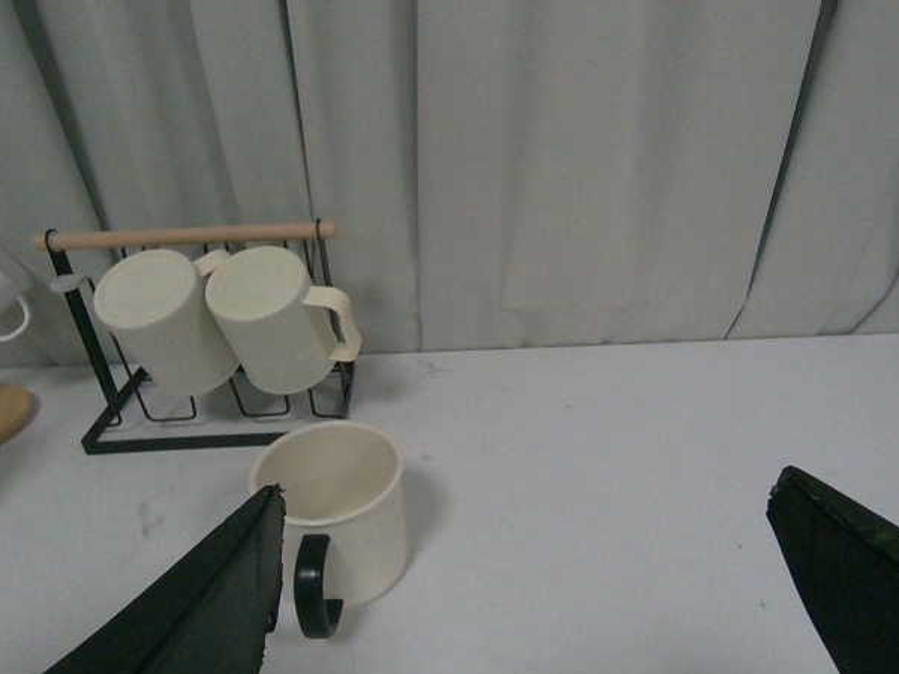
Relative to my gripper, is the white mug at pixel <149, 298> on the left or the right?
For the white mug at pixel <149, 298>, it's left.
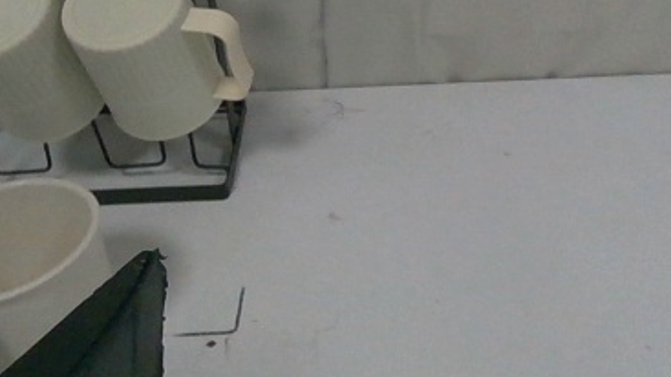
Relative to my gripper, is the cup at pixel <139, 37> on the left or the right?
For the cup at pixel <139, 37>, it's left.
